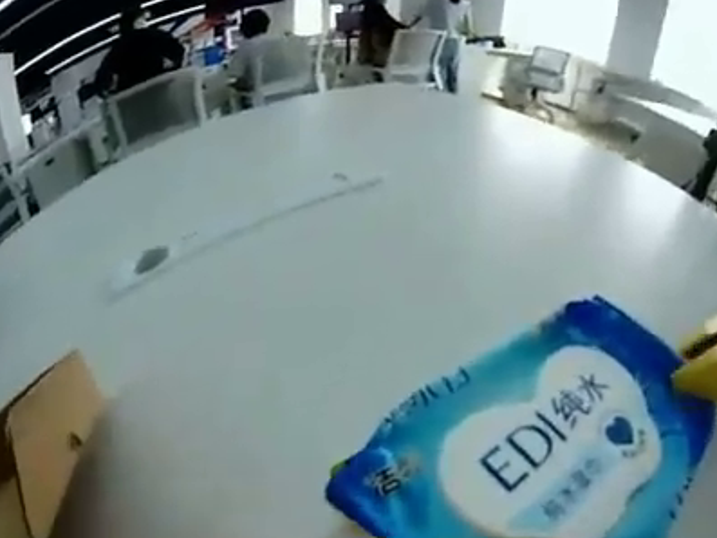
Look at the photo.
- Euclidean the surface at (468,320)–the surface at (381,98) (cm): 70.2
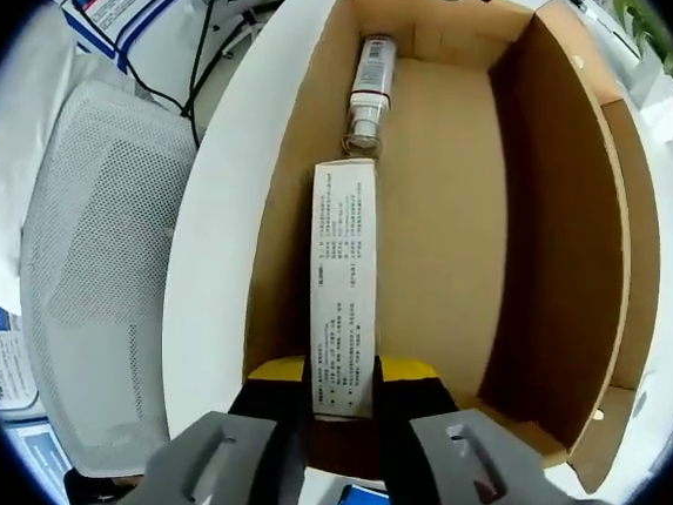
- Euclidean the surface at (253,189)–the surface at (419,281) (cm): 14.6
